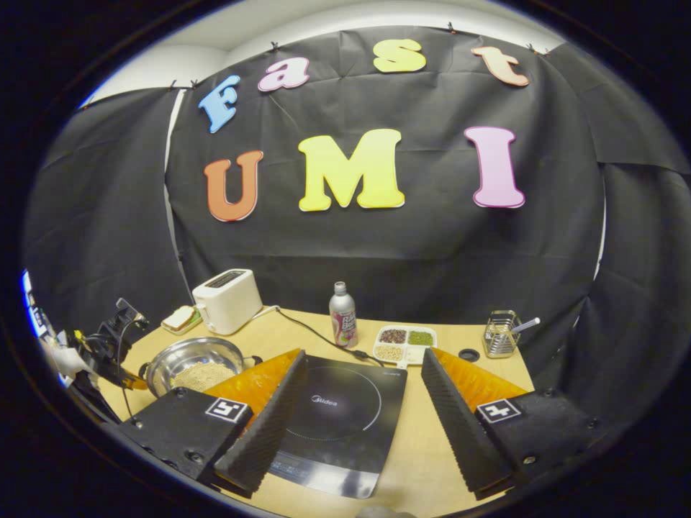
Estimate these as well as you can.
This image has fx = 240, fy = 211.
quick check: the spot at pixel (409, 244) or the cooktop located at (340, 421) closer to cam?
the cooktop located at (340, 421)
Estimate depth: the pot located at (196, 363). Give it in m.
0.451 metres
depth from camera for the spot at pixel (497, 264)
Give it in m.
0.617 metres
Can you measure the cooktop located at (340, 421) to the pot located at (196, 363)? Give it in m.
0.412 metres
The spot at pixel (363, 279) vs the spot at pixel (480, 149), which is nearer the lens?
the spot at pixel (480, 149)
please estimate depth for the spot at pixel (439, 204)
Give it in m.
0.637 metres
